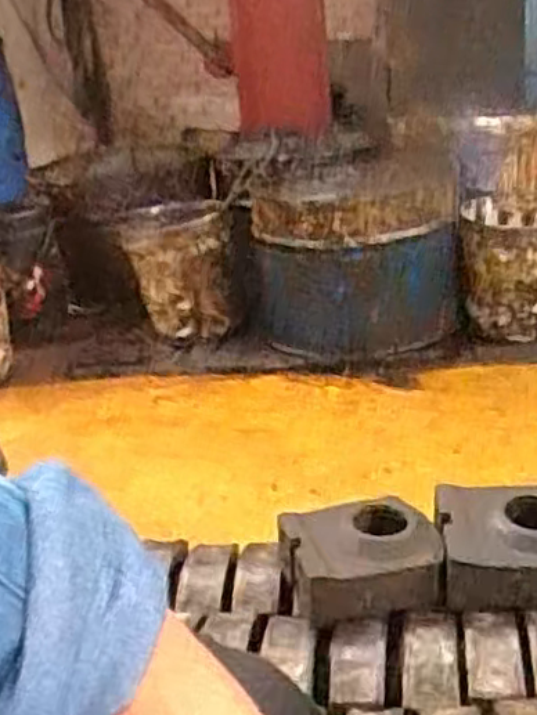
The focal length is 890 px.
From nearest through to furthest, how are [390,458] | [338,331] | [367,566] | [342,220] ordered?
[367,566] → [390,458] → [342,220] → [338,331]

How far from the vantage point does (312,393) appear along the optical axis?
227.0 centimetres

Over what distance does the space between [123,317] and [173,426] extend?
29.80 inches

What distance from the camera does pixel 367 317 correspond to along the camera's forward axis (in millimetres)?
2459

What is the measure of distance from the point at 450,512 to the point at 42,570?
0.897 m

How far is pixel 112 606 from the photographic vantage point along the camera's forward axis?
1.105 feet

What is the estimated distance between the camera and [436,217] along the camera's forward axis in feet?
7.608

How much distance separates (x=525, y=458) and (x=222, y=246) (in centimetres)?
107.6

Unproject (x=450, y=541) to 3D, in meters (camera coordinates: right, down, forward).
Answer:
(0.227, 0.230, 1.112)

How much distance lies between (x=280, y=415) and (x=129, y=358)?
814mm

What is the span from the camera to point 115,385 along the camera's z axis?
2.497m

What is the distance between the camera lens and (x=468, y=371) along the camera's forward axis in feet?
7.741

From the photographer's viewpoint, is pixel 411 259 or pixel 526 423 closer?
pixel 526 423

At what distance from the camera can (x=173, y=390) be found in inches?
93.34

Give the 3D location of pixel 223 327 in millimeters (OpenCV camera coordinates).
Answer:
(-132, -91, 2651)

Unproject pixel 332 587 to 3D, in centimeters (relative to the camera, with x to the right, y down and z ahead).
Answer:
(8.0, 28.1, 110.5)

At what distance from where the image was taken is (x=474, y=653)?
3.350 feet

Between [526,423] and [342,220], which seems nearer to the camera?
[526,423]

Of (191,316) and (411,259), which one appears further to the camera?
(191,316)

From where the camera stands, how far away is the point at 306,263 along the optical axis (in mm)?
2416

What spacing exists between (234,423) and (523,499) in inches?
43.58

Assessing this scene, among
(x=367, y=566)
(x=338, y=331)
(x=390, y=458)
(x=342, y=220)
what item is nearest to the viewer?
(x=367, y=566)

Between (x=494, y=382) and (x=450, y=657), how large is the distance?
4.422 feet
